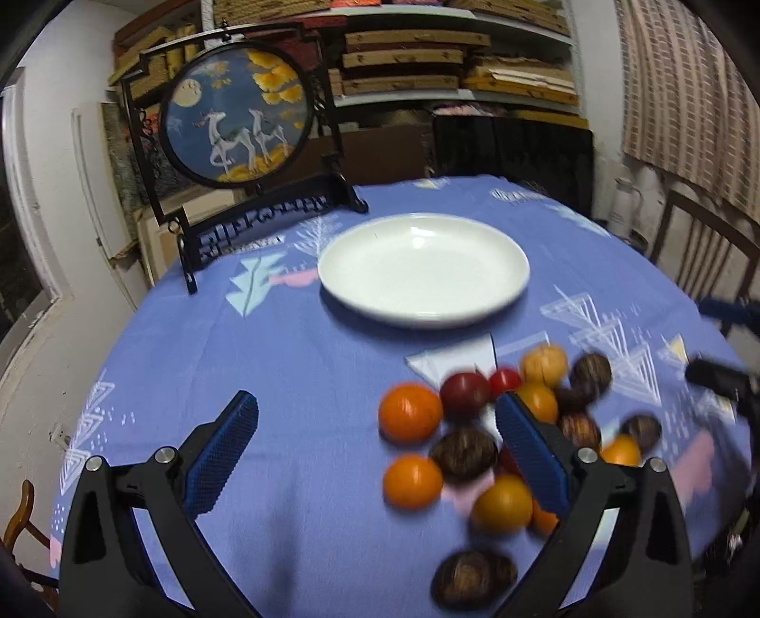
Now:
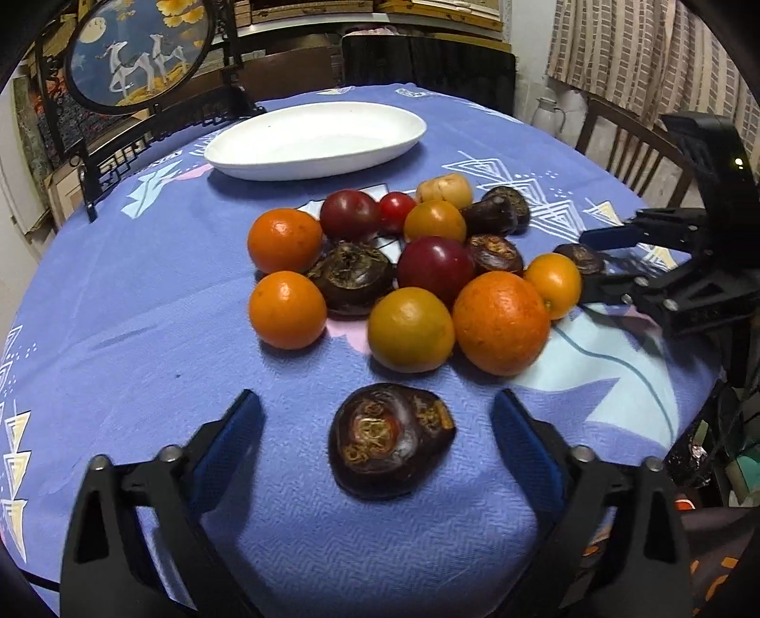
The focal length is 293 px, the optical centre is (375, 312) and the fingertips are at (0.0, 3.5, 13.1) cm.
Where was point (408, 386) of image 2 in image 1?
[495, 551]
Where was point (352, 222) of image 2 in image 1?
[468, 405]
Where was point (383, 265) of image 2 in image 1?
[490, 454]
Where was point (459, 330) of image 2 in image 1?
[536, 510]
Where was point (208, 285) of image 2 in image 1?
[331, 430]
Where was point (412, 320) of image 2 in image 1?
[507, 506]
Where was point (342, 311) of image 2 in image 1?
[452, 477]
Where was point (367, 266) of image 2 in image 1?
[479, 455]
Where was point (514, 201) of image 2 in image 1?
[600, 372]
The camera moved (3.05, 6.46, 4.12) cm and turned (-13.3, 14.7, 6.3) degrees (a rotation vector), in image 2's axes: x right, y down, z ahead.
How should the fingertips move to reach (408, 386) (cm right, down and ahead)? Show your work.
Match in image 1: (495, 551)
Lens distortion: too large to triangulate
Depth by eye ≈ 12.6 cm
Right of the camera = (x - centre x) * depth / focal length = (408 - 375) * 12.6 / 293 = 1.4 cm
Down from the camera = (y - centre y) * depth / focal length = (386 - 312) * 12.6 / 293 = 3.2 cm
From the fingertips = (right, down, depth) - fingertips = (1.4, 3.2, 12.6) - (0.0, 3.5, 13.1) = (1.4, -0.3, -0.5) cm
Between the fingers? yes
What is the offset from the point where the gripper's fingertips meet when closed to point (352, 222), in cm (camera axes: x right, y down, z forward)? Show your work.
Match in image 1: (468, 405)
Lens distortion: too large to triangulate
Depth by eye ≈ 16.2 cm
Right of the camera ≈ -1.4 cm
Down from the camera ≈ -5.1 cm
From the fingertips = (right, down, depth) - fingertips = (-1.4, -5.1, 16.2) - (0.0, 3.5, 13.1) = (-1.4, -8.6, 3.1) cm
Between the fingers? no
